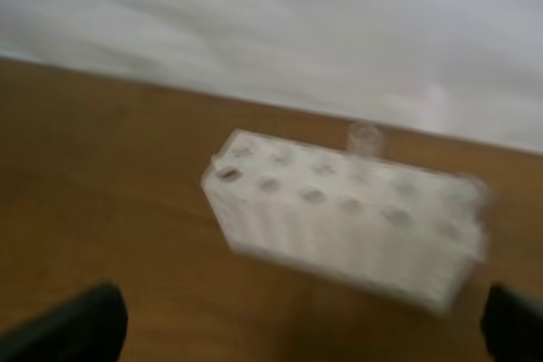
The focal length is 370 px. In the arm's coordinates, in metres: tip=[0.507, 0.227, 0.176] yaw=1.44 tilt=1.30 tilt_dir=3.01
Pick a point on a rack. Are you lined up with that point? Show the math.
Rack: pixel (340, 227)
Where the gripper would land, going straight down: below the image
Gap right in the image ≈ 0.010 m
Gap up in the image ≈ 0.104 m
Image right, in the arm's axes = (cos(yaw), sin(yaw)) = (cos(1.44), sin(1.44)) = (0.130, 0.991)
Image up, in the arm's axes = (-sin(yaw), cos(yaw)) = (-0.991, 0.130)
Move = gap right × image right + gap up × image up = 0.010 × (0.130, 0.991) + 0.104 × (-0.991, 0.130) = (-0.102, 0.023) m
Target = tip + move = (0.507, 0.227) + (-0.102, 0.023) = (0.405, 0.250) m
Length of the move = √((-0.102)² + 0.023²) = 0.105 m
Lined up (within 0.02 m)? 0.105 ≥ 0.02, so no
